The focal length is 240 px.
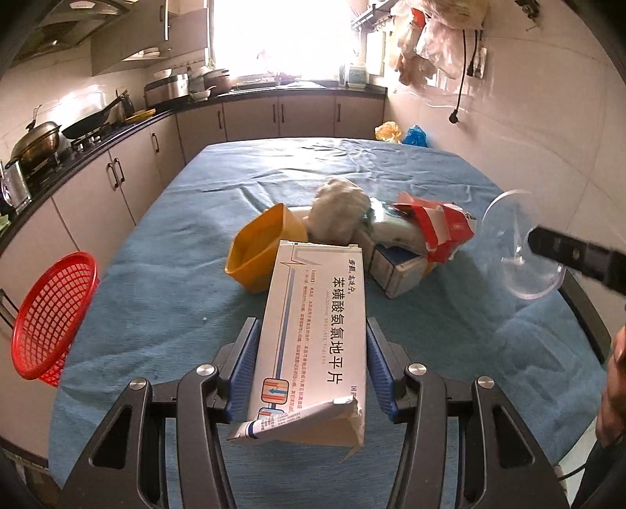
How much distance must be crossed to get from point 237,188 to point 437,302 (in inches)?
12.19

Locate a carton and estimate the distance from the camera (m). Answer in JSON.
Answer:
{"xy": [317, 333], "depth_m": 0.108}

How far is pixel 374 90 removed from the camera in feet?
4.471

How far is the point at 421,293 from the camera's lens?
204 mm

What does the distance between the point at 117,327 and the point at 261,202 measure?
235 mm

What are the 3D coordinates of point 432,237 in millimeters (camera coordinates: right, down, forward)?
(97, -18, 176)

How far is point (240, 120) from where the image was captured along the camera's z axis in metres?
1.349

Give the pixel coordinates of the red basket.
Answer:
(51, 317)

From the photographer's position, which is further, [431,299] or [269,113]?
[269,113]

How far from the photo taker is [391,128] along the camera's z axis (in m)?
0.942

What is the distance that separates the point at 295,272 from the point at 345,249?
33 mm

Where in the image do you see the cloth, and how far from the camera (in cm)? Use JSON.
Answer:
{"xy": [157, 313], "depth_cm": 17.8}

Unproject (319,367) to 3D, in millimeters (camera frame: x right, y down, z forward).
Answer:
(3, 46, 97)

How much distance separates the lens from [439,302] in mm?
196

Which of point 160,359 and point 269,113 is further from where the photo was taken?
point 269,113

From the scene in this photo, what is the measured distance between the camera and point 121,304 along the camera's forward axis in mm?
179

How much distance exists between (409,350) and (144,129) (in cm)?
148.0

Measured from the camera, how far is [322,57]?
1.474m

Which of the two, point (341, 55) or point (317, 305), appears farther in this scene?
point (341, 55)

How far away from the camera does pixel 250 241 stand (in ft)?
0.724
